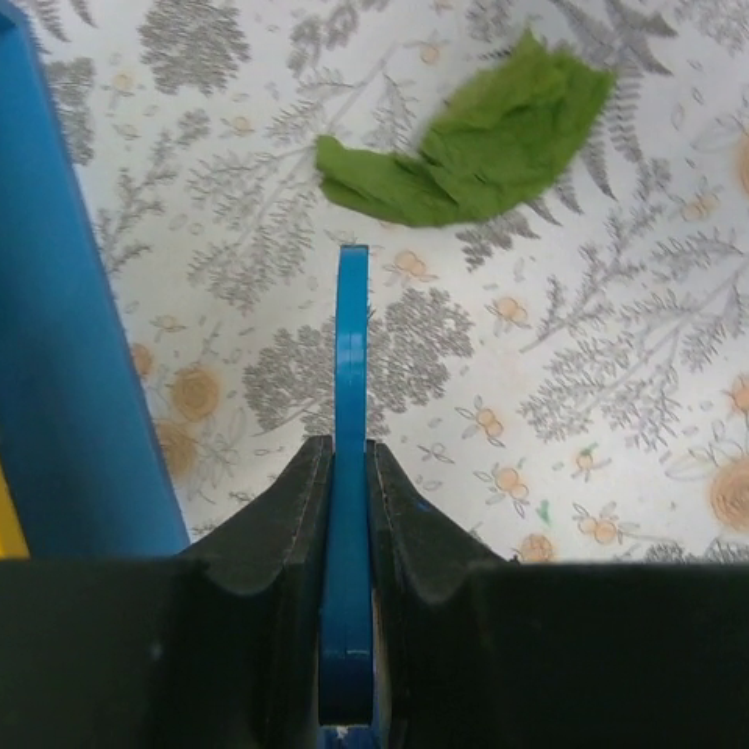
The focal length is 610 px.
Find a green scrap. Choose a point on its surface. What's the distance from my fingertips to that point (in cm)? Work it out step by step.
Where the fingertips would meet: at (348, 454), depth ≈ 14.9 cm
Green scrap: at (514, 125), depth ≈ 31.2 cm
Forward = object depth - fingertip depth = 31.2 - 14.9 = 16.3 cm
Right of the fingertips ≈ 8.3 cm
Down from the fingertips ≈ -14.8 cm
Distance = √(forward² + right² + down²) = √(16.3² + 8.3² + (-14.8)²) = 23.5 cm
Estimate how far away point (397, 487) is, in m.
0.110
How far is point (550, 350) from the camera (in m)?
0.330
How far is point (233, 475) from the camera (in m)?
0.356
